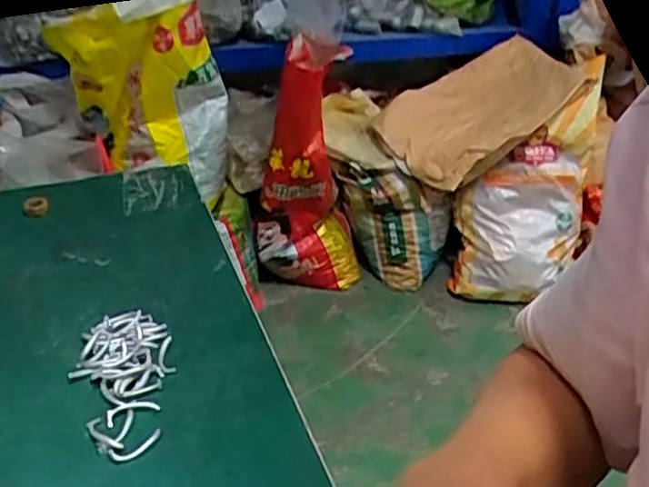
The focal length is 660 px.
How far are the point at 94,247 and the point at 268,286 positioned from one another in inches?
46.83

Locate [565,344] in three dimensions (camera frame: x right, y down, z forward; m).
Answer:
(0.127, 0.053, 0.347)

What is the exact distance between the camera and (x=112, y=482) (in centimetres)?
34.2

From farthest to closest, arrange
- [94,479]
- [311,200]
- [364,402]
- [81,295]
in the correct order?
[311,200] → [364,402] → [81,295] → [94,479]

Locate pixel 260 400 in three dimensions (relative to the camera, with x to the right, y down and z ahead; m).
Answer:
(-0.038, 0.093, 0.392)

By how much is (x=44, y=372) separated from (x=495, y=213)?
1439 millimetres

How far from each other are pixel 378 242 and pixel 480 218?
10.86 inches

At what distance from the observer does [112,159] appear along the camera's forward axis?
5.229ft

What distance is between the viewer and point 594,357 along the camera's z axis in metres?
0.318

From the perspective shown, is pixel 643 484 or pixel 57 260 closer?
pixel 643 484

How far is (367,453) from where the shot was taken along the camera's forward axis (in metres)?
1.324

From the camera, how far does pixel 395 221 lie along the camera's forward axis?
5.740 ft

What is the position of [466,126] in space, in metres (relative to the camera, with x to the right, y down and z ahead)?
(0.367, -0.302, 1.704)

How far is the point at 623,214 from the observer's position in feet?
0.933

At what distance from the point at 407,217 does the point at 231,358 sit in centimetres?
136.9

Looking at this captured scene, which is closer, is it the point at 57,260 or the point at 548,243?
the point at 57,260

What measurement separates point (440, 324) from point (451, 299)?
129mm

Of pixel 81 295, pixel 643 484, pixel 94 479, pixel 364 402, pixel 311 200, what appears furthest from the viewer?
pixel 311 200

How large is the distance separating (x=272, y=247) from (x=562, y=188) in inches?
30.03

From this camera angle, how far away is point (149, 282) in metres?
0.487

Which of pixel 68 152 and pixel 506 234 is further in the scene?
pixel 506 234

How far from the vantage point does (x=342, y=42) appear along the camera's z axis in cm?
164.6

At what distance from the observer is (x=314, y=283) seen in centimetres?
177.6
